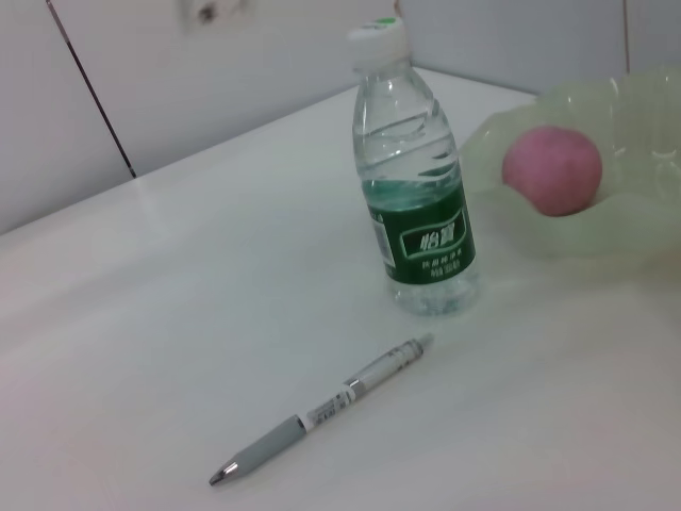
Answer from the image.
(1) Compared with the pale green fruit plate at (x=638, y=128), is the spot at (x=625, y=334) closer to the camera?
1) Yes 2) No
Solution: 1
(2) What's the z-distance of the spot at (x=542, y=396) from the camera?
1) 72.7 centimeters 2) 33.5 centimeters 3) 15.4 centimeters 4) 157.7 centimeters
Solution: 2
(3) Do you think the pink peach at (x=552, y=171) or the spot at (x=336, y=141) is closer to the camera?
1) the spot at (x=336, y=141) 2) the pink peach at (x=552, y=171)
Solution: 2
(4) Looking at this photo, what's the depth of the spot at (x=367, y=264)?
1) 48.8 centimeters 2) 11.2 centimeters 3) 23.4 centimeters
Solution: 1
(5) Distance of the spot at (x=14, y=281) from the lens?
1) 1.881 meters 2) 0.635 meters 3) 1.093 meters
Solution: 2
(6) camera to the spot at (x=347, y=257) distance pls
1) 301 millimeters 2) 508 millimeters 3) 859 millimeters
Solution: 2
